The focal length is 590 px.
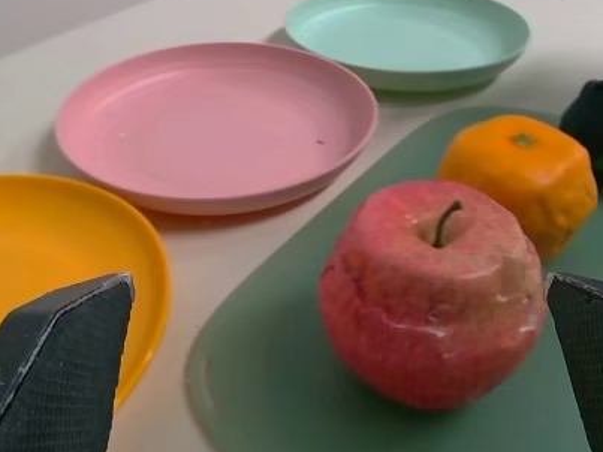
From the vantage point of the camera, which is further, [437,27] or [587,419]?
[437,27]

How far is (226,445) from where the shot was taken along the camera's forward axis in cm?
20.4

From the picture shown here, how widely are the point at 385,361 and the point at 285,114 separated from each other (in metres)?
0.237

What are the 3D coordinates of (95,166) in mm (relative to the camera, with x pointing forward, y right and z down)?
(333, -117, -34)

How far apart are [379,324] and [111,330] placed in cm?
10.9

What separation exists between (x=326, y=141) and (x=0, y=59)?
0.967 feet

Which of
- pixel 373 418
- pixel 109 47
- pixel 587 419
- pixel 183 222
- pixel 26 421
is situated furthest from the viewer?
pixel 109 47

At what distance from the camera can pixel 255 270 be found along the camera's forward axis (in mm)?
275

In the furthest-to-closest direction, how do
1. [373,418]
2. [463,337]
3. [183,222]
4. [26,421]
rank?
[183,222] → [373,418] → [463,337] → [26,421]

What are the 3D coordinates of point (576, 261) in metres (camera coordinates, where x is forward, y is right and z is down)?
(0.278, 0.128, 0.017)

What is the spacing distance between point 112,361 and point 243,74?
0.361 meters

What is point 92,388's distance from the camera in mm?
81

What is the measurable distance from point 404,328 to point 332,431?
0.055 metres

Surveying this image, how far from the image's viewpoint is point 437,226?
19.5 centimetres

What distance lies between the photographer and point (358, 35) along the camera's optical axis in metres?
0.504

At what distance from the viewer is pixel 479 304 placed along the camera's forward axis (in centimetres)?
17.7

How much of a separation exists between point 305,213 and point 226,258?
0.051 m

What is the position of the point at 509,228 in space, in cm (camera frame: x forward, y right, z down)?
(19.3, 6.7, 0.1)

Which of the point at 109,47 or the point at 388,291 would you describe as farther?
the point at 109,47

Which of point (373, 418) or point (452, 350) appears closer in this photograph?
point (452, 350)

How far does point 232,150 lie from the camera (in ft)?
1.171

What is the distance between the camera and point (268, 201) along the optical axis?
301mm

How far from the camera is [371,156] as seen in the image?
0.355 m
